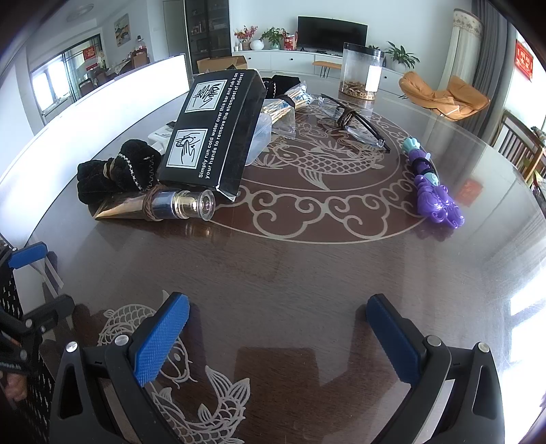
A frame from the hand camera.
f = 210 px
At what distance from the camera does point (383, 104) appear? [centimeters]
34 cm
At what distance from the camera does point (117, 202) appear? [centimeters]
15 cm
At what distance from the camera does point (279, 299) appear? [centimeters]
12 cm
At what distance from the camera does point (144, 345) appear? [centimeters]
6 cm
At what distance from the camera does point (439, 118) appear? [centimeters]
35 cm
